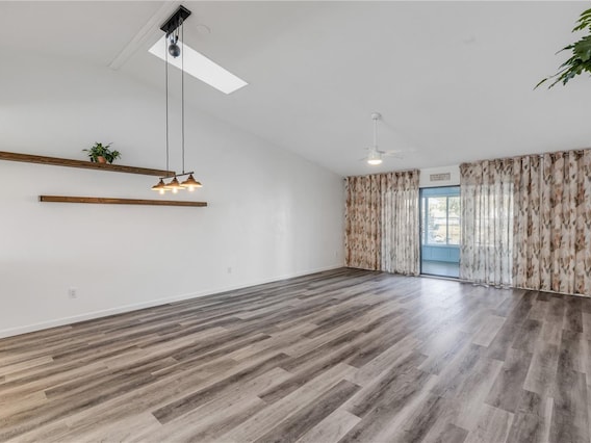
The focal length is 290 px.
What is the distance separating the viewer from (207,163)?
586 centimetres

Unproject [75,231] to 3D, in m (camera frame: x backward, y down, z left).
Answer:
(-4.34, 0.14, 3.23)

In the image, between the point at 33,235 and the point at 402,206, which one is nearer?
the point at 33,235

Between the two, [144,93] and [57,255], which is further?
[144,93]

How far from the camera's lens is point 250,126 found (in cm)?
630

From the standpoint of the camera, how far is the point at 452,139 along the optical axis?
5.64 m

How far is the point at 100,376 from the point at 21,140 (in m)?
3.33

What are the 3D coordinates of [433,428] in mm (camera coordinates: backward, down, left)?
(-2098, 1480, -983)

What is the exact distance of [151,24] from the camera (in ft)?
12.1

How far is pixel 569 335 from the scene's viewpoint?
3.67 meters

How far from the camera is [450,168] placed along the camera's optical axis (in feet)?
23.2

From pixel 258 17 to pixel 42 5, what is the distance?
7.90 ft

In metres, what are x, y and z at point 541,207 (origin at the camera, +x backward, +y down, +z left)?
(-5.85, -0.28, -4.90)

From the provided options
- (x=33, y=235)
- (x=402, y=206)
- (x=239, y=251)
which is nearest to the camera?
(x=33, y=235)

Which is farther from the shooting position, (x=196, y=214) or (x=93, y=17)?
(x=196, y=214)

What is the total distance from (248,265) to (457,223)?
6.59 meters

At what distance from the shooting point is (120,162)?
4.81 meters

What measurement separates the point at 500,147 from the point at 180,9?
5.86 m

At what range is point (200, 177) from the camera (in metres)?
5.76

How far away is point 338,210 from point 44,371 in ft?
24.3

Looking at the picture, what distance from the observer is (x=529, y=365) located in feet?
9.70

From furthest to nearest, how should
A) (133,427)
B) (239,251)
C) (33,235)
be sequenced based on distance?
1. (239,251)
2. (33,235)
3. (133,427)

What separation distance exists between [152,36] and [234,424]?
4.60 meters
